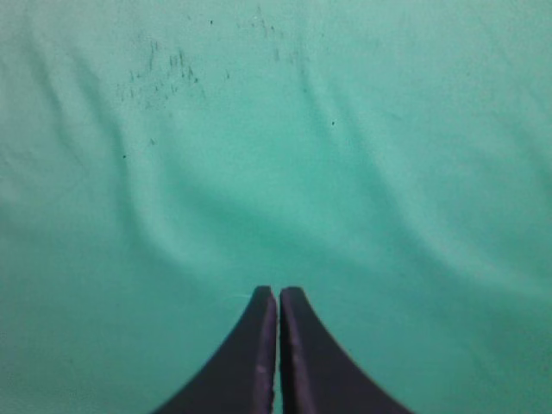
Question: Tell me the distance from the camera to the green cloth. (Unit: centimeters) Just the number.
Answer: 27.5

